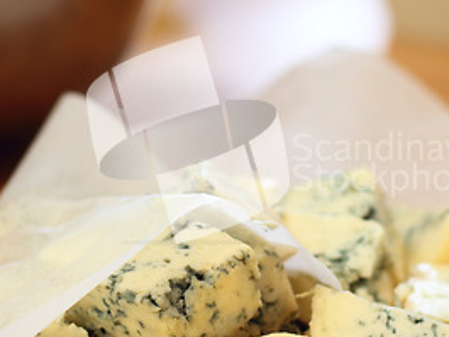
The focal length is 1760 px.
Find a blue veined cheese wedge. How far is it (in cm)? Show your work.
Location: (177, 297)
Edge pixels: (80, 324), (258, 273)
Apparent size = sqrt((258 - 80)^2 + (324 - 273)^2) = 185 px
Physical size ≈ 3.4 cm
Depth = focal length * physical size / apparent size = 1760 * 3.4 / 185 = 32.3 cm
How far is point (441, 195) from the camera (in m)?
0.41
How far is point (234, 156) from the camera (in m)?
0.38
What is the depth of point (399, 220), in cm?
38.2
